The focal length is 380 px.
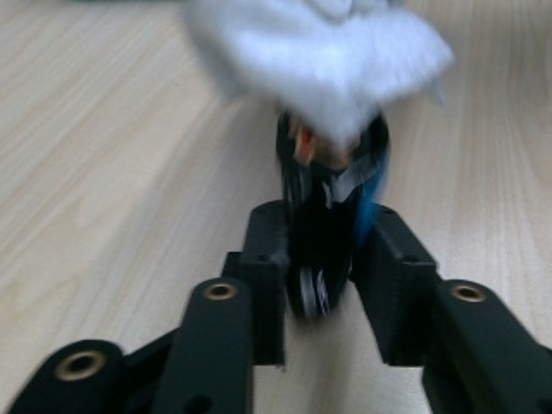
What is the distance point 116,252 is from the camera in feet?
0.487

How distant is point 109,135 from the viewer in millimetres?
187

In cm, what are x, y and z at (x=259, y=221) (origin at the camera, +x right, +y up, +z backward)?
(-0.4, -0.4, -9.2)

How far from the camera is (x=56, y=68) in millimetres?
224

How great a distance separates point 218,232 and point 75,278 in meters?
0.056

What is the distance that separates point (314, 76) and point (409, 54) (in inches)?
0.89

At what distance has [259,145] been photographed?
175mm

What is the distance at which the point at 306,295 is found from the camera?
9.1cm

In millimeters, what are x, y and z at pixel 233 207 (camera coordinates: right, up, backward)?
(-17, 0, -157)

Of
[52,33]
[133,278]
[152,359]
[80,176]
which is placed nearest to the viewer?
[152,359]

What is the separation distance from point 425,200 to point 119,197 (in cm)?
12.9

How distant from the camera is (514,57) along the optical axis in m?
0.201

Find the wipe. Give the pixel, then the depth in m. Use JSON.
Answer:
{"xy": [319, 52], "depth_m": 0.069}

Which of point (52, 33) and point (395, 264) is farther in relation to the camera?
point (52, 33)

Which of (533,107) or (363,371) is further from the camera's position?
(533,107)

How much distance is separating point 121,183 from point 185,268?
55 millimetres

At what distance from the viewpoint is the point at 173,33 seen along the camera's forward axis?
237 mm

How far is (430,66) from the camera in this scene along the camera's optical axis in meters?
0.078
